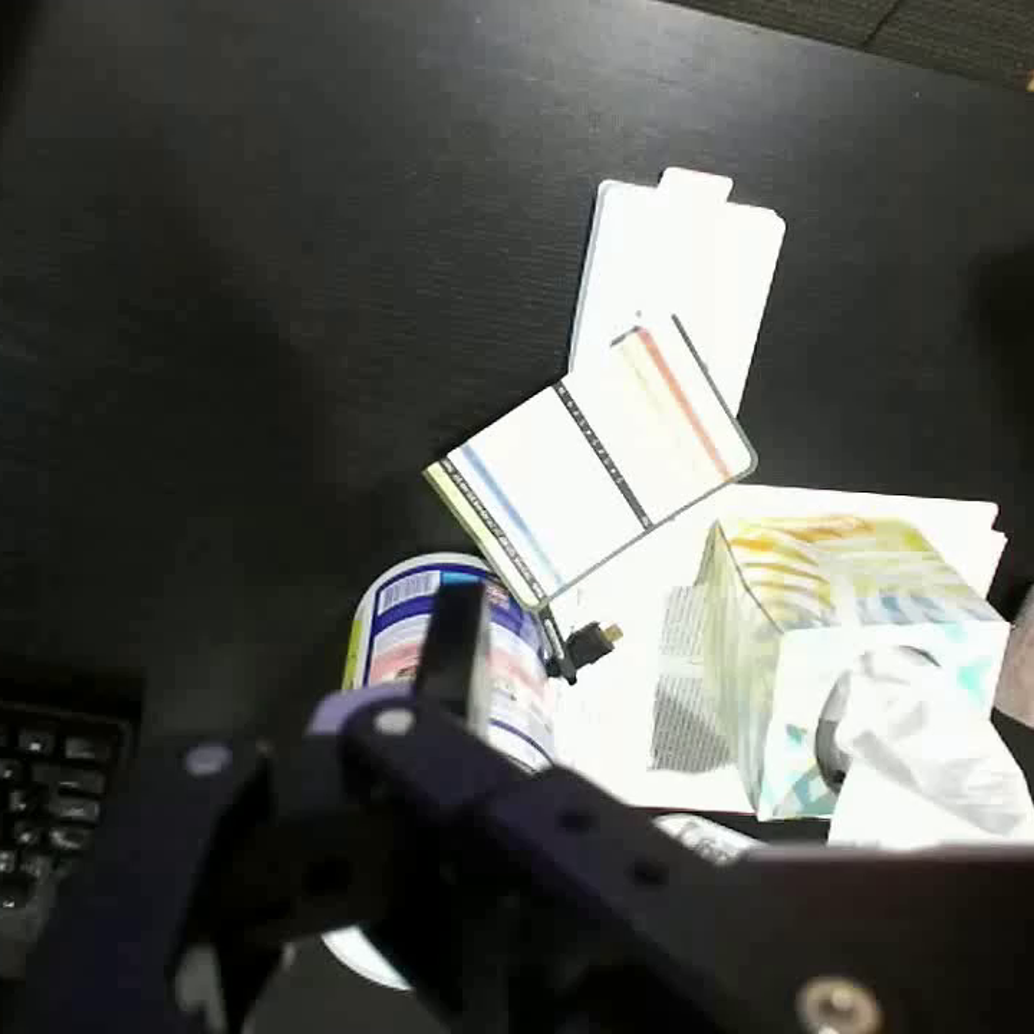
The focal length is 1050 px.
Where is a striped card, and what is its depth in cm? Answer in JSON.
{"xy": [618, 447], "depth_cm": 55.5}
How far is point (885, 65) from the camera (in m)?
0.52
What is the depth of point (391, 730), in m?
0.11
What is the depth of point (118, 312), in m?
0.51
